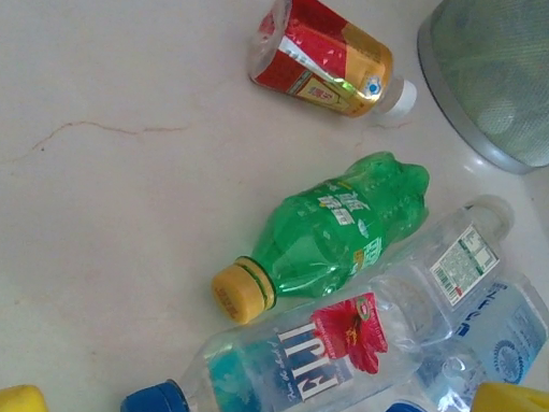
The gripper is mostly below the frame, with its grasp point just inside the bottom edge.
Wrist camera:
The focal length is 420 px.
Which is in closer range of the fingertips, the blue label at 263,378 or the green bottle at 330,230? Use a full sentence. -> Between the green bottle at 330,230 and the blue label at 263,378, the end-of-arm tool is nearest to the blue label.
Looking at this frame, how far are the fingertips from the yellow cap at 242,287? Use a full sentence. -> The yellow cap at 242,287 lies roughly 4.6 inches from the fingertips.
